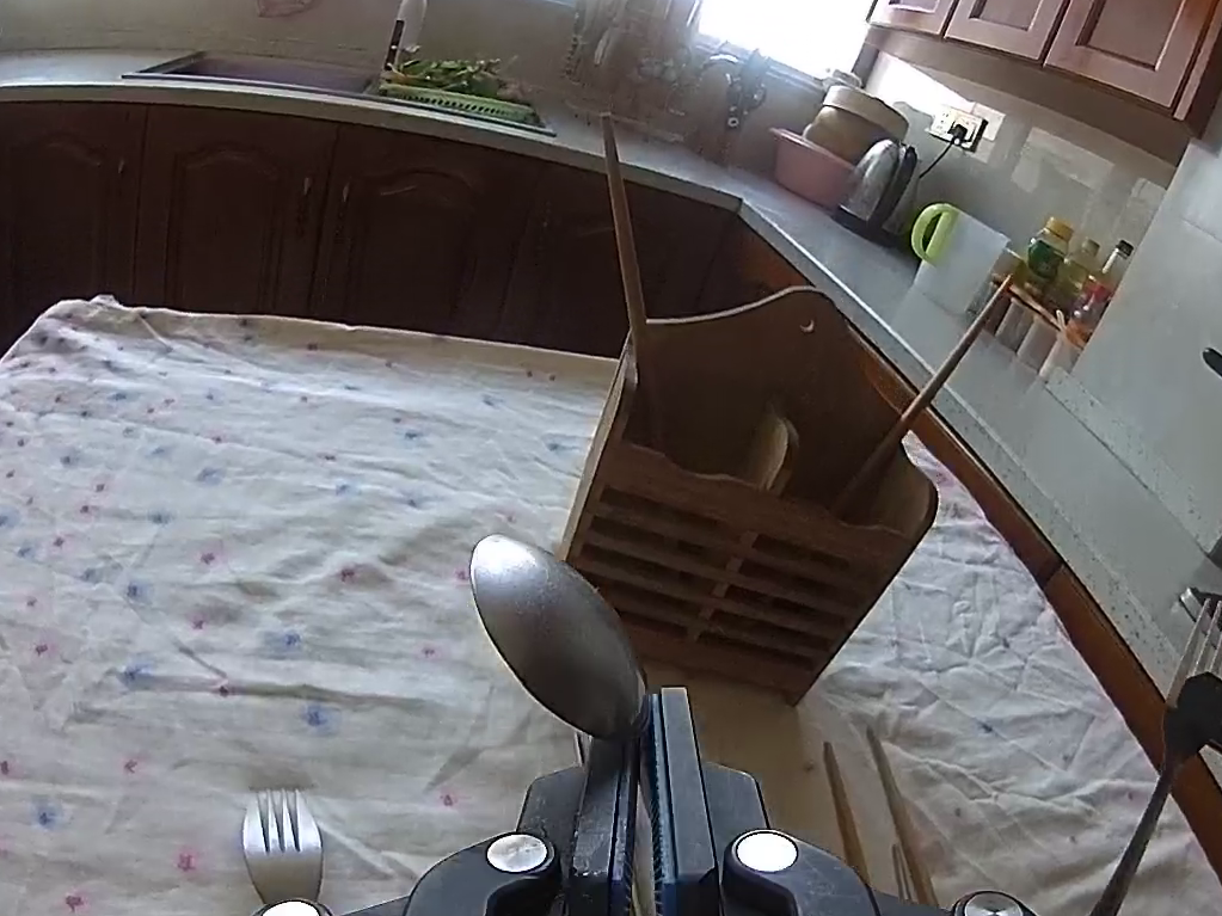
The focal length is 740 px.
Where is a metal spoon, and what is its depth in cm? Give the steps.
Location: (557, 638)
Opposite edges: (513, 673), (604, 600)
Size in pixels = sqrt((604 - 513)^2 + (673 - 600)^2) = 117 px
True size ≈ 1.7 cm
Depth = focal length * true size / size in pixels = 740 * 1.7 / 117 = 10.8 cm
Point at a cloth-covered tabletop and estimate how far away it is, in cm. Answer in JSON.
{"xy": [133, 516], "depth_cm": 31.0}
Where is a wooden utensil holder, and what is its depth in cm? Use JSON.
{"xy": [742, 552], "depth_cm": 31.4}
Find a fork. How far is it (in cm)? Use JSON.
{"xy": [284, 844], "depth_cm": 21.7}
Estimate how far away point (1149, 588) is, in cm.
53.1
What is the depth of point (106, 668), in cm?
24.5
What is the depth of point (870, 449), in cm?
34.5
